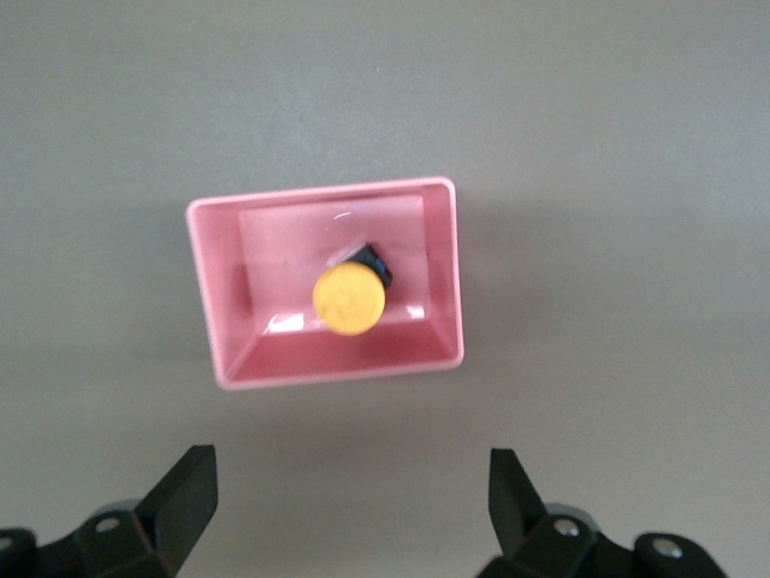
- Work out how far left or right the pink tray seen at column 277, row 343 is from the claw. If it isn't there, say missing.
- 6.4 centimetres left.
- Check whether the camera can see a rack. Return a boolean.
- False
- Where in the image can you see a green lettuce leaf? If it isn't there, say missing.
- missing
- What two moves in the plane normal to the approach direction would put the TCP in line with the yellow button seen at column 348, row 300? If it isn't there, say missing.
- 1.0 centimetres left / 4.4 centimetres up.
